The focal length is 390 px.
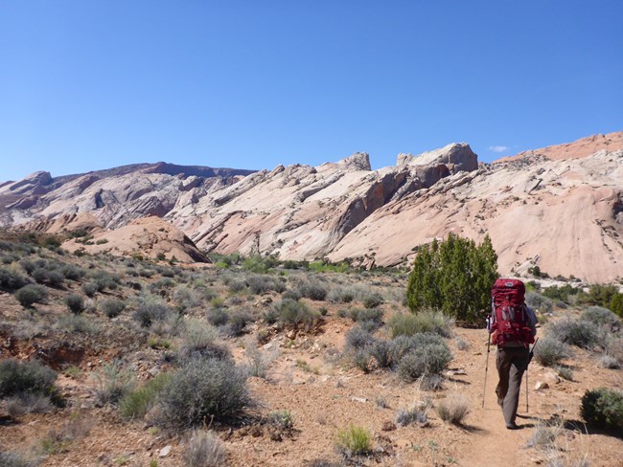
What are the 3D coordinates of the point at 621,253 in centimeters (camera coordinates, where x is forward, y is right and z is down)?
(3903, 3080, 195)

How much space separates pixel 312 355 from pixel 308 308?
277 centimetres

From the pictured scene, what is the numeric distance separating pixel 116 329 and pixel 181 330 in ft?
5.35

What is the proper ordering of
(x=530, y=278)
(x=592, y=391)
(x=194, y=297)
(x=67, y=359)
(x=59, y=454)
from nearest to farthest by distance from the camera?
(x=59, y=454) → (x=592, y=391) → (x=67, y=359) → (x=194, y=297) → (x=530, y=278)

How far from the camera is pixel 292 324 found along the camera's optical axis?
1320cm

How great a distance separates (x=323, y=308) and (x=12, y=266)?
12.0 meters

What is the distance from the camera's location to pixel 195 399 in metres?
5.24

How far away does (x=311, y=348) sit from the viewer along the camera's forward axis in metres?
11.8

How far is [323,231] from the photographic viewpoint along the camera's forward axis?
213 feet

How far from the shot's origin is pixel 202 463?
4.21m

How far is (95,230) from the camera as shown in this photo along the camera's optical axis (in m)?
60.4

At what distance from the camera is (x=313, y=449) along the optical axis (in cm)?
483

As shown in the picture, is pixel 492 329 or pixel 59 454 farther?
pixel 492 329

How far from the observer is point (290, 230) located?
69750mm

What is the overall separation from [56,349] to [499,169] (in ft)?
226

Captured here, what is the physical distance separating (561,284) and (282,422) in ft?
122

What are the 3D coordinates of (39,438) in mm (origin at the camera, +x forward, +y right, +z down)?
(4910, -3396, 2569)

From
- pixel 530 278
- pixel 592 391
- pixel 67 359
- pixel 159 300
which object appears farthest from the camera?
pixel 530 278

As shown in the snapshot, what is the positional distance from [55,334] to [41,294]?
4.50m

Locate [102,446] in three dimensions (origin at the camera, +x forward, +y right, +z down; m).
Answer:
(4.86, -2.59, 2.64)

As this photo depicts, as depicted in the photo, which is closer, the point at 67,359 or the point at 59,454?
the point at 59,454

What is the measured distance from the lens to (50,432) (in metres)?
4.96
